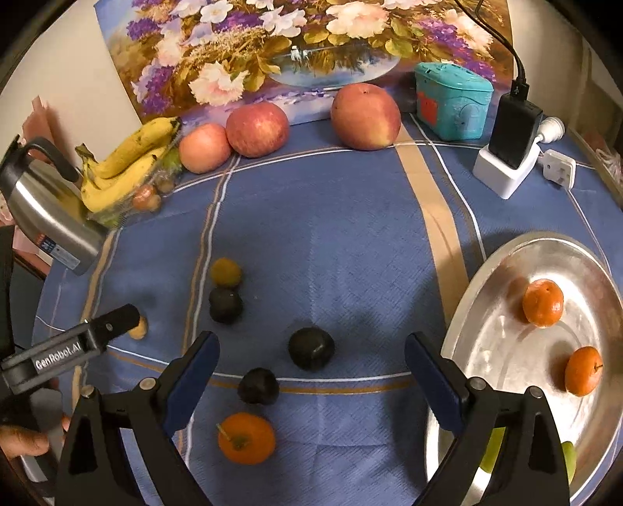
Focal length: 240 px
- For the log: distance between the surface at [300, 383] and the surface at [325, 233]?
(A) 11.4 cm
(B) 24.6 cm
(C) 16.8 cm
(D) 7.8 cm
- A
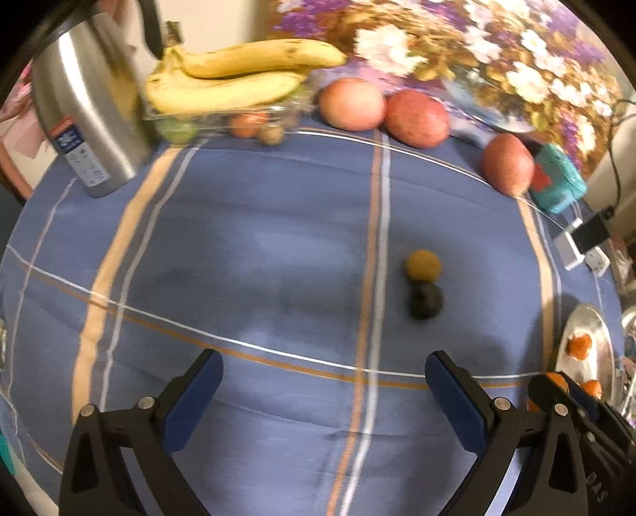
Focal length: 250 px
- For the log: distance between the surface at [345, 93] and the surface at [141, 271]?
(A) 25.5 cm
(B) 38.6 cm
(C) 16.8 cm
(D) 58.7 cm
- A
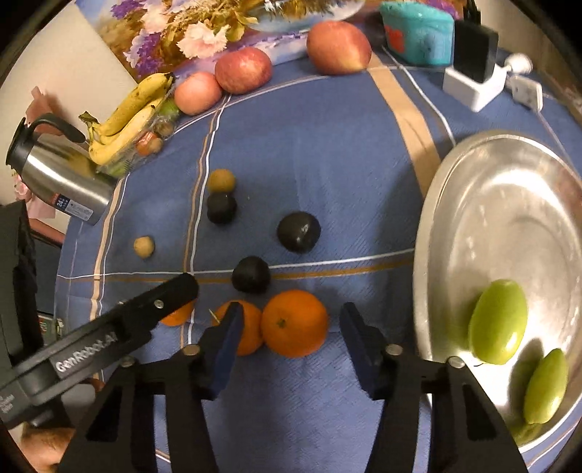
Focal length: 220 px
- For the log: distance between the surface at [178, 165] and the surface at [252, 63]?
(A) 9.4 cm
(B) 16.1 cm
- B
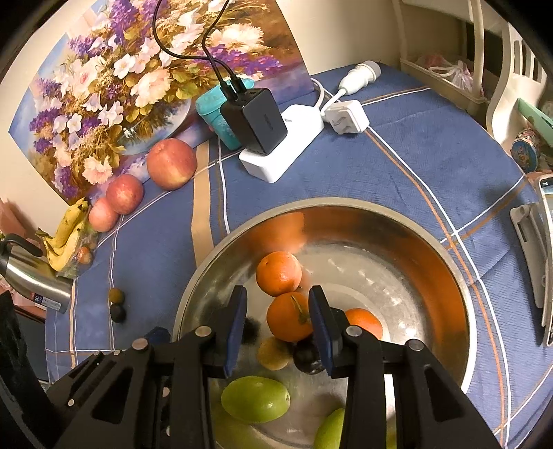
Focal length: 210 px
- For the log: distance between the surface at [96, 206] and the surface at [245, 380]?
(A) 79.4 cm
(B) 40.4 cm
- B
